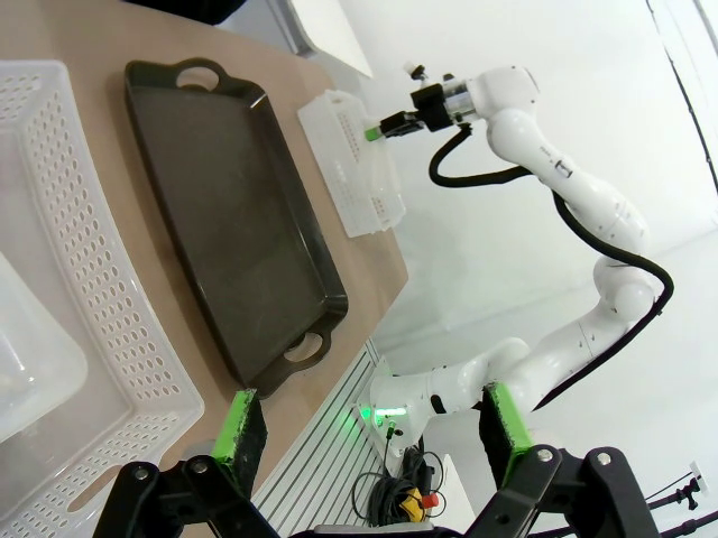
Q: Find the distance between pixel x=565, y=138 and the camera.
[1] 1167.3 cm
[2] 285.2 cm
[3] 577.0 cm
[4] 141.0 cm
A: [4]
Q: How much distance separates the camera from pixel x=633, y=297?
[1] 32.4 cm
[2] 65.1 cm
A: [2]
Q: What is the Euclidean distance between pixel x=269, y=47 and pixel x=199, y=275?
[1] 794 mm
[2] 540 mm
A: [2]
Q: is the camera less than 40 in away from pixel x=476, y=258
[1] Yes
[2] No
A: [2]
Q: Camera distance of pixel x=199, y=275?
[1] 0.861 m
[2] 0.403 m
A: [2]
